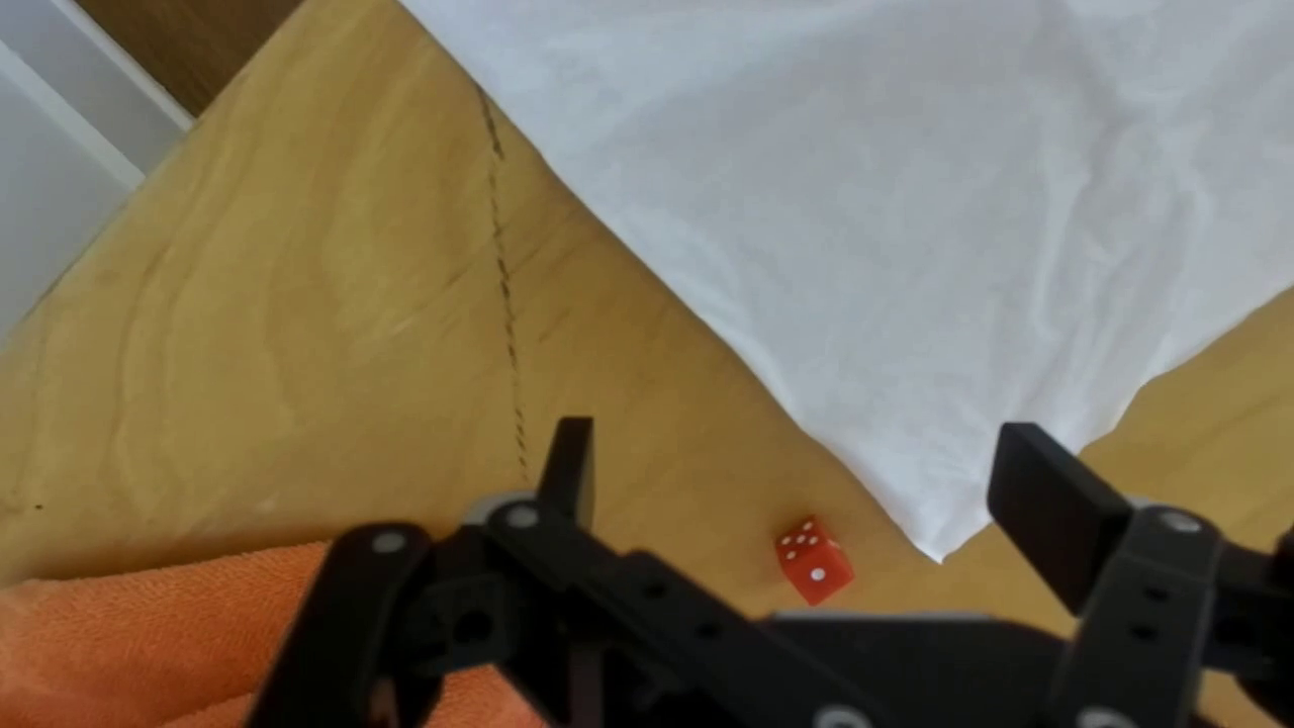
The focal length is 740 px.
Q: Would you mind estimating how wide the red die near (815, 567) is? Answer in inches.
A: 0.6 in wide.
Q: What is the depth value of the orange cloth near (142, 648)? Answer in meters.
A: Roughly 0.201 m.
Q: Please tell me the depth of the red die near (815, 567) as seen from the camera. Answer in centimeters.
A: That's 20.0 cm.
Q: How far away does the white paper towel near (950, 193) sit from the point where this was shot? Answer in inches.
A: Estimated at 7.0 in.
